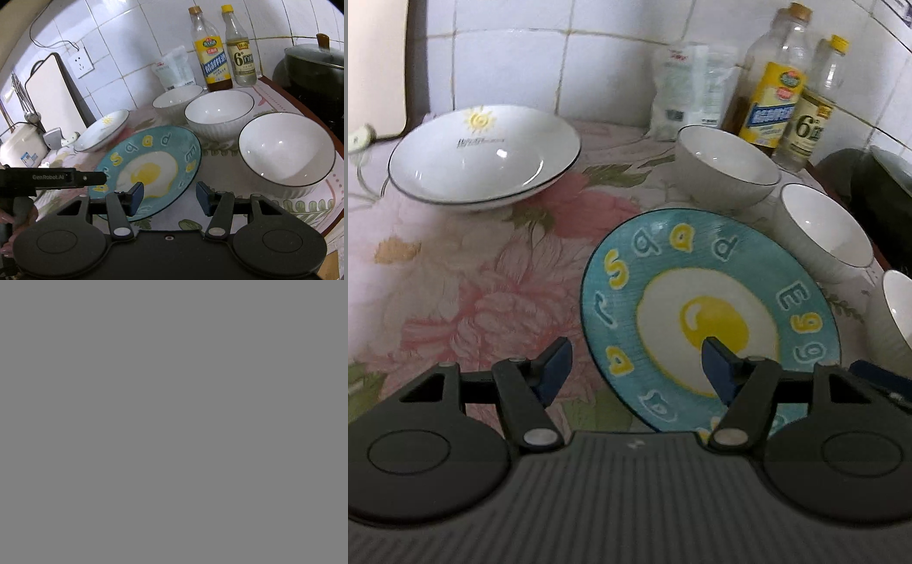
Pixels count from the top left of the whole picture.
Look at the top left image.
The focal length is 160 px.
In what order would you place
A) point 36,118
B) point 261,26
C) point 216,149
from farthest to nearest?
point 36,118, point 261,26, point 216,149

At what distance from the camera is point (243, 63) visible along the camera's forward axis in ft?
1.206

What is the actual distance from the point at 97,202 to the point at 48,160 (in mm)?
653

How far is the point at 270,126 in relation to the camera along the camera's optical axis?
0.595 ft

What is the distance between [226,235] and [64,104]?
0.666 meters

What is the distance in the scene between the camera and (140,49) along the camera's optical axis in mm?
427

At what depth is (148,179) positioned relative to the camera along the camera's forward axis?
25.8 cm

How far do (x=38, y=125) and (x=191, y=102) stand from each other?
73.6 cm

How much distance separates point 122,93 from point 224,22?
41.3 cm

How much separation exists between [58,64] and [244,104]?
2.026 feet

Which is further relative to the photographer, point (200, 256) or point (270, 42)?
point (270, 42)

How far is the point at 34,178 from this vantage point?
11.9 centimetres

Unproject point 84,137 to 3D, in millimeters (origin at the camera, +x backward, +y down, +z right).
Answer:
(-476, -40, -278)

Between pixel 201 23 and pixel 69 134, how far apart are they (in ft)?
2.089

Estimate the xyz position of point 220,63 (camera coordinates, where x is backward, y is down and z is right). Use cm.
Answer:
(-38.0, -23.7, 14.0)

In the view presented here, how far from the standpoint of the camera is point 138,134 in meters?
0.329

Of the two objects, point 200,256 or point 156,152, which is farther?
point 156,152

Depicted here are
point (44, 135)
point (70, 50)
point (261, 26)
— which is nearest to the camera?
point (261, 26)

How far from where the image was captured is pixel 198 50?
1.211 feet

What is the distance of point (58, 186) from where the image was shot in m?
0.144

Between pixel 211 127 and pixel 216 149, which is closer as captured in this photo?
pixel 211 127

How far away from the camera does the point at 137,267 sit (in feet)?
0.131

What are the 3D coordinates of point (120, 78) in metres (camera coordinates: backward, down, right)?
(-0.495, -0.241, -0.164)
